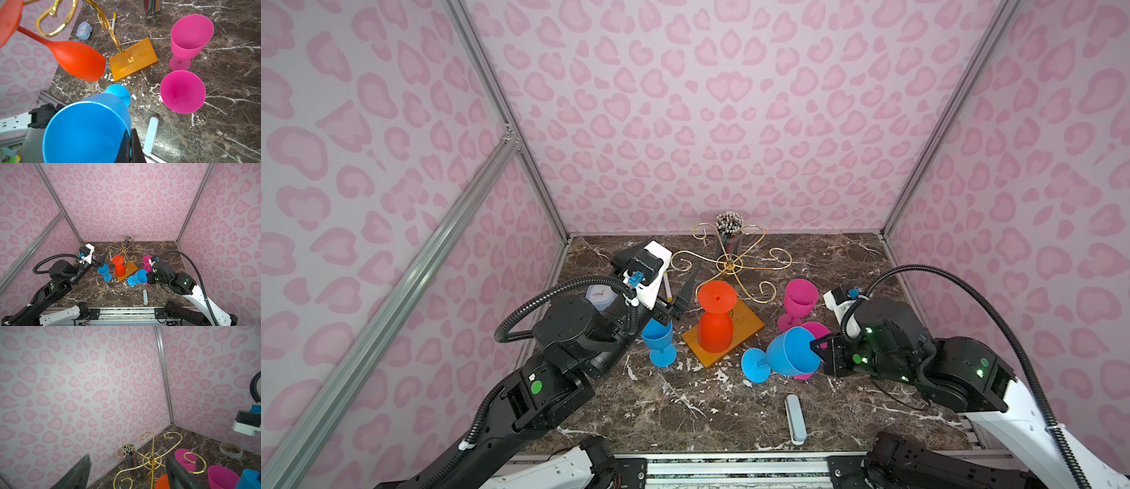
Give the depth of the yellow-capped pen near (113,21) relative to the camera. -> 20.2 inches.
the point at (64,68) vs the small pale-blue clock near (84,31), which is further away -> The small pale-blue clock near (84,31).
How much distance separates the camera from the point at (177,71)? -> 7.8 inches.
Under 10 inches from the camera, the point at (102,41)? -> No.
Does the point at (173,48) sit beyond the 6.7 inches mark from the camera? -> Yes.
